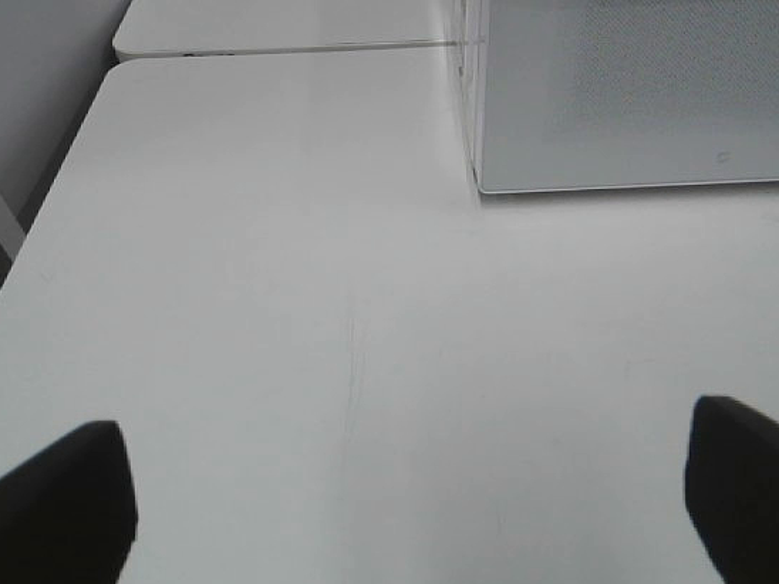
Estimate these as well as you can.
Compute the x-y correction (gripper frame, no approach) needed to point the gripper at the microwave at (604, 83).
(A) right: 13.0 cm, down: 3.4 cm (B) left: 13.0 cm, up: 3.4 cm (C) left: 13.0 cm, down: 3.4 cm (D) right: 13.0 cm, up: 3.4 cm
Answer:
D
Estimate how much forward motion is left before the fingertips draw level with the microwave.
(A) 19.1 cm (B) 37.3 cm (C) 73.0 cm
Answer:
B
